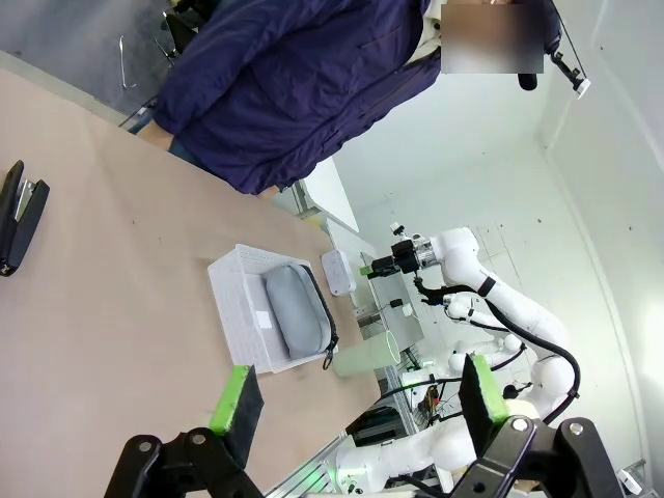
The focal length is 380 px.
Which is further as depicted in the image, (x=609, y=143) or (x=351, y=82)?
(x=609, y=143)

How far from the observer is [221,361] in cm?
55.2

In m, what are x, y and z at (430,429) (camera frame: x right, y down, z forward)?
(0.268, 0.482, 0.940)

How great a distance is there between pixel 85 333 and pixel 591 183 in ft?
10.165

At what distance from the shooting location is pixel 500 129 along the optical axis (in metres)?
2.923

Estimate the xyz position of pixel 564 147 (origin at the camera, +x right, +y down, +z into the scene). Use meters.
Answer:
(1.902, -0.871, 2.596)

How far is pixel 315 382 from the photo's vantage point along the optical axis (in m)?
0.801

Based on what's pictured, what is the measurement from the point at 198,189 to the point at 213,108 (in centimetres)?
15.8

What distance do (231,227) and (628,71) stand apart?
208.2 cm

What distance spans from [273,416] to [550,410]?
0.674 meters

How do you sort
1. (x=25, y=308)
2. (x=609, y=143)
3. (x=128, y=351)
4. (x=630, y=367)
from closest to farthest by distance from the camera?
(x=25, y=308) < (x=128, y=351) < (x=609, y=143) < (x=630, y=367)

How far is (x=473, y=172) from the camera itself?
3.391m

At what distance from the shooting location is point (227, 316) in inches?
23.06

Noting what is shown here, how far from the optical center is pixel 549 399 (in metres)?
0.761

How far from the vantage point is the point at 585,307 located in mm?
2808

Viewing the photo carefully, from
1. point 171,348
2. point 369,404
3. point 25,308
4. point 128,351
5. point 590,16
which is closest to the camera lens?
point 25,308

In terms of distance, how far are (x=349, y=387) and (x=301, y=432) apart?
0.306m

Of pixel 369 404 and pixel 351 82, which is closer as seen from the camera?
pixel 351 82

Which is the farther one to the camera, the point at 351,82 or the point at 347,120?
the point at 347,120

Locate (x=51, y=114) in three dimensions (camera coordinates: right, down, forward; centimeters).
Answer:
(-37.9, -18.8, 38.1)

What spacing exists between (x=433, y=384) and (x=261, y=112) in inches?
68.62

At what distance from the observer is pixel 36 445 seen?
0.235 meters

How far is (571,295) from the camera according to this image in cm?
288.0
